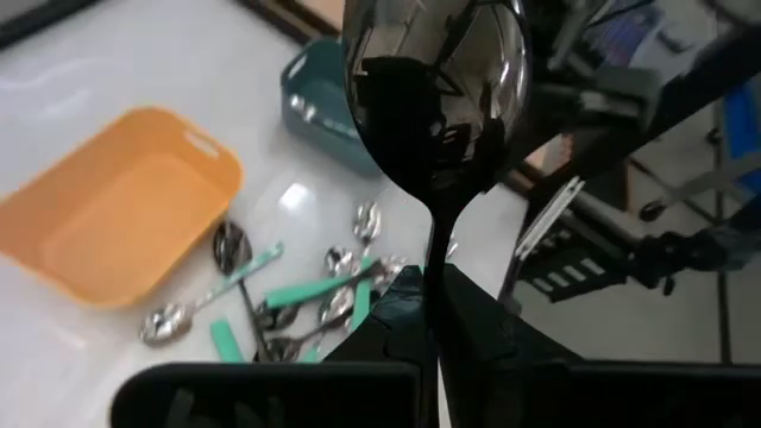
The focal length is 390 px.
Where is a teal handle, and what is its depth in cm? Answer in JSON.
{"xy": [363, 287], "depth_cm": 48.7}
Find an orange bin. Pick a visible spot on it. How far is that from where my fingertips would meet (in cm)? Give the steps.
Where the fingertips would meet: at (419, 284), depth ≈ 11.0 cm
Orange bin: at (104, 221), depth ≈ 42.8 cm
Ahead = object depth - fingertip depth = 42.8 - 11.0 = 31.8 cm
Right of the fingertips ≈ -32.4 cm
Down from the fingertips ≈ -1.4 cm
Straight-line distance = √(ahead² + right² + down²) = √(31.8² + (-32.4)² + (-1.4)²) = 45.4 cm
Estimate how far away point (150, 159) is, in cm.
47.0
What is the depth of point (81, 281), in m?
0.40
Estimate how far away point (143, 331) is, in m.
0.39
